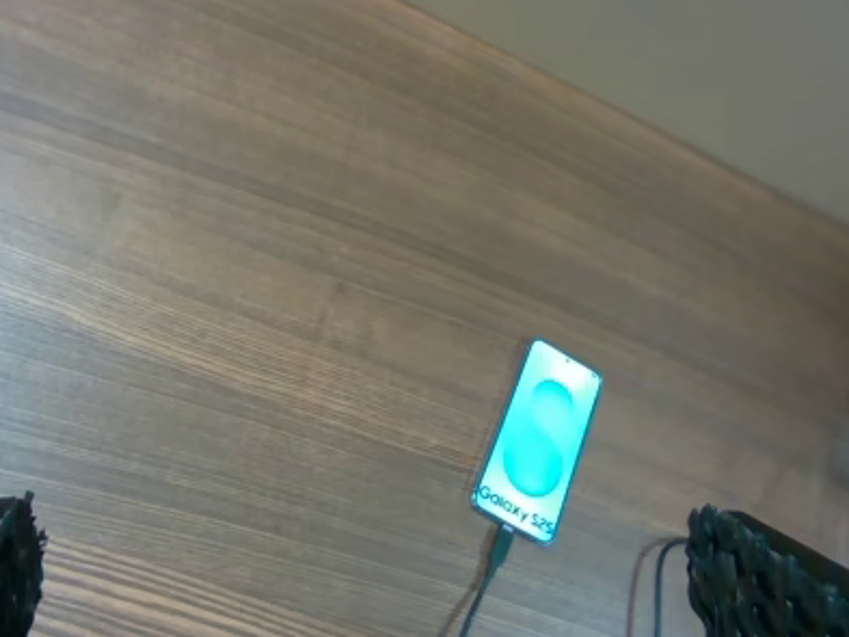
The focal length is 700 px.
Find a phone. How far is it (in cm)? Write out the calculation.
Position in the image: (538, 443)
Opposite edges: (510, 525), (571, 356)
Apparent size = sqrt((571 - 510)^2 + (525 - 356)^2) = 180 px
Physical size ≈ 14.5 cm
Depth = focal length * physical size / apparent size = 700 * 14.5 / 180 = 56.4 cm
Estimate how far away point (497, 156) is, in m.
0.619
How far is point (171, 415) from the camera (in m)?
0.456
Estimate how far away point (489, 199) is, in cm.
60.0
